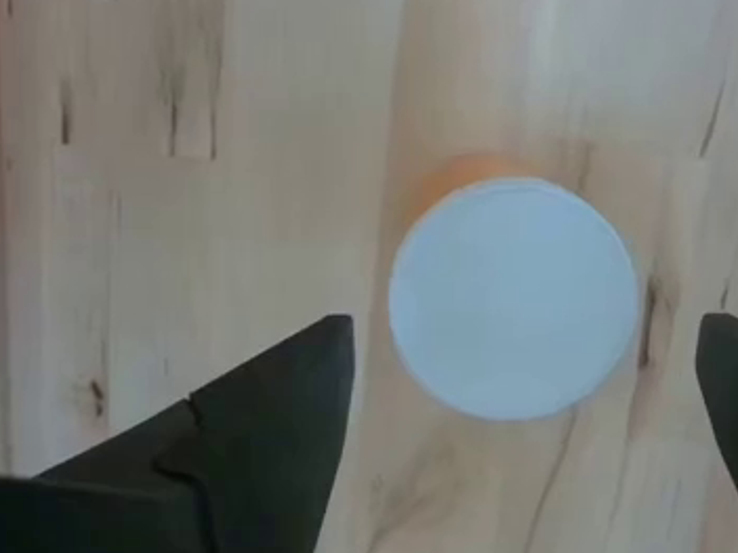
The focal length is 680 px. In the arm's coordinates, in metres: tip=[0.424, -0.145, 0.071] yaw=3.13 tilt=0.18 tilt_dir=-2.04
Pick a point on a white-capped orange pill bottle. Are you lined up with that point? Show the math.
White-capped orange pill bottle: pixel (511, 297)
Where the gripper would land: (515, 313)
Offset right in the image ≈ -0.001 m
Offset up in the image ≈ 0.003 m
Image right, in the arm's axes = (cos(yaw), sin(yaw)) = (cos(3.13), sin(3.13)) = (-1.000, 0.012)
Image up, in the arm's axes = (-sin(yaw), cos(yaw)) = (-0.012, -1.000)
Move = offset right * image right + offset up * image up = -0.001 * (-1.000, 0.012) + 0.003 * (-0.012, -1.000) = (0.001, -0.003) m
New position = tip + move = (0.424, -0.145) + (0.001, -0.003) = (0.425, -0.148) m
Distance to move = sqrt(0.001^2 + (-0.003)^2) = 0.003 m
Lined up (within 0.02 m)? 0.003 < 0.02, so yes
